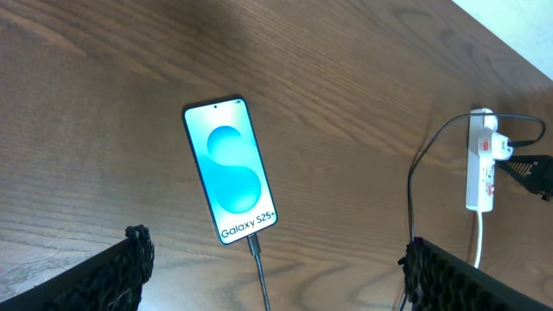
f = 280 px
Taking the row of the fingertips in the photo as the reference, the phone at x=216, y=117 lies above it.
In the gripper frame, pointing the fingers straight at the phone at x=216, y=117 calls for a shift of 6.9 cm to the left and 2.7 cm down.
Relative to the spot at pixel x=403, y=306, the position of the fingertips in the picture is higher.
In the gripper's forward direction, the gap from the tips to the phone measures 22.7 cm.
